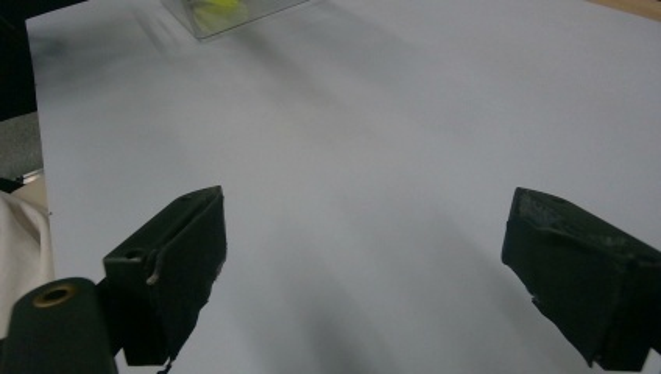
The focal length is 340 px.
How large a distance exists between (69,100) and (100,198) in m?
0.156

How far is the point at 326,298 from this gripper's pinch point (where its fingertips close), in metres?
0.074

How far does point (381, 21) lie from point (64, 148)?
12.36 inches

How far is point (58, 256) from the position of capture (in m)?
0.202

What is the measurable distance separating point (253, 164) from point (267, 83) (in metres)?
0.099

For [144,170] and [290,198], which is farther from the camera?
[144,170]

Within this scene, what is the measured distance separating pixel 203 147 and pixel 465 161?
7.25 inches

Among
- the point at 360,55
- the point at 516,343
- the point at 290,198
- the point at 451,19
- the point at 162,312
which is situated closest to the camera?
the point at 162,312

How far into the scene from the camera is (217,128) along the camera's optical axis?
264 millimetres

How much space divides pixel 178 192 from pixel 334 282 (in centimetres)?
12.4

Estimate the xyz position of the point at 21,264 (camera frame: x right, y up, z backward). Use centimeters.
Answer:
(-21.3, -5.3, -23.2)

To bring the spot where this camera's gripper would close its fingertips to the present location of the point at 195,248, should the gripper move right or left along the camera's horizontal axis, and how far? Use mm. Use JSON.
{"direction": "left", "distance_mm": 39}

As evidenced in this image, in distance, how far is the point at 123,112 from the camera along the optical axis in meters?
0.293

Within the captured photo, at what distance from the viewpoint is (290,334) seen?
0.158 meters

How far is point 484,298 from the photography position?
0.520 feet

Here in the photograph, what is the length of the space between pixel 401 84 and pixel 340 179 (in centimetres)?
11.1

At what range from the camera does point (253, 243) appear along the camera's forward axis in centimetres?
19.2

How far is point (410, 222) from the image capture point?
190mm

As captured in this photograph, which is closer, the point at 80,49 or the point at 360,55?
the point at 360,55

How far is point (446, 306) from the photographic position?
6.23 inches

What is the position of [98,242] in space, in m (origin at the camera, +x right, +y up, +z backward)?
(-0.141, -0.034, -0.206)

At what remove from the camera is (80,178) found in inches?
9.65

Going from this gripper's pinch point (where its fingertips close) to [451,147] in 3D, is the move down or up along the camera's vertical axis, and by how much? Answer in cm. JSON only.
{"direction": "up", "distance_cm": 3.3}

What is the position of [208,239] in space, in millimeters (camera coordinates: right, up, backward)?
(-29, -13, -81)

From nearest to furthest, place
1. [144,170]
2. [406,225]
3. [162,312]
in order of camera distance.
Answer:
[162,312]
[406,225]
[144,170]

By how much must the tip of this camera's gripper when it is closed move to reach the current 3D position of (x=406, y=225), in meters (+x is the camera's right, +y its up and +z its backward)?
(0.034, -0.015, -0.077)
